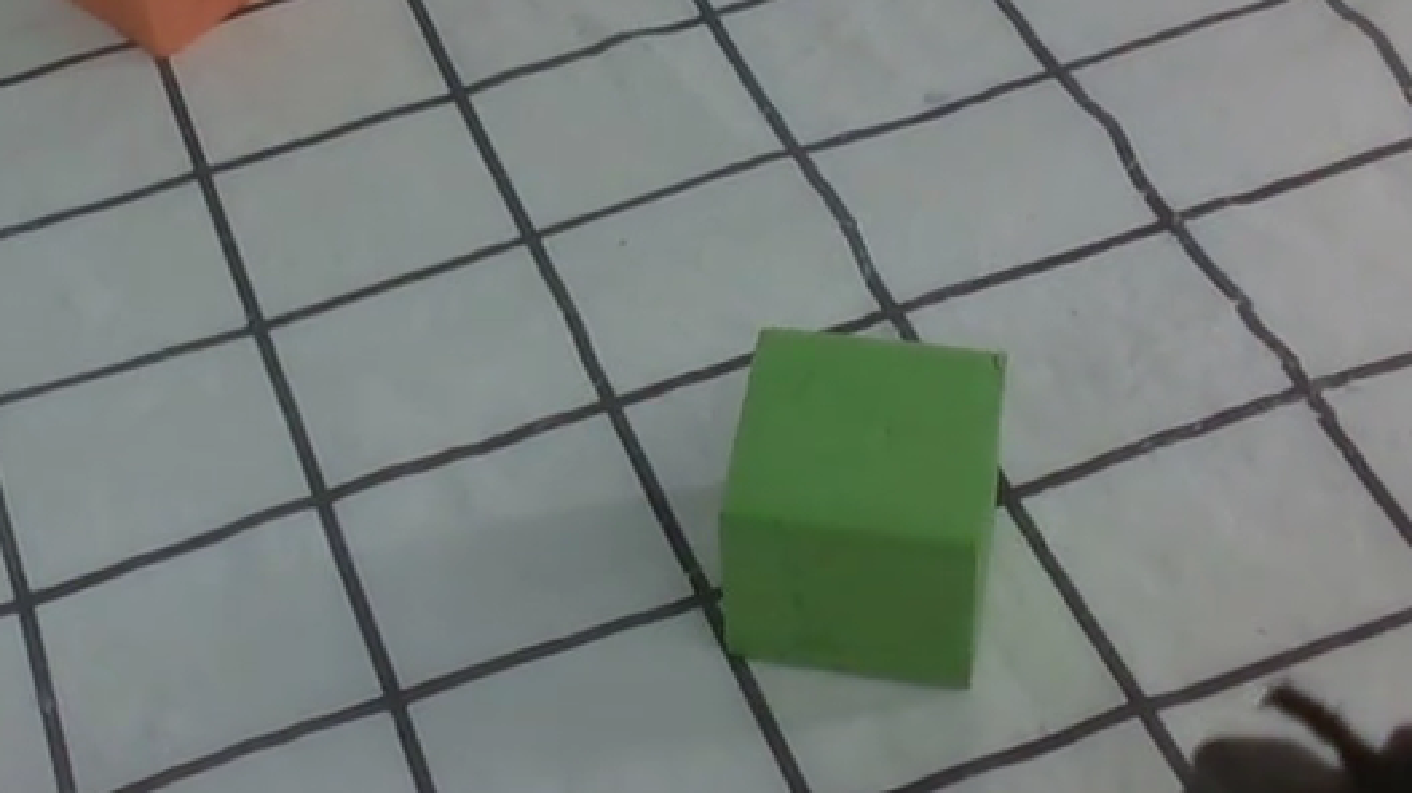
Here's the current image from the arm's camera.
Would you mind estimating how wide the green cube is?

It's about 35 millimeters across.

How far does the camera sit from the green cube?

Approximately 321 millimeters.

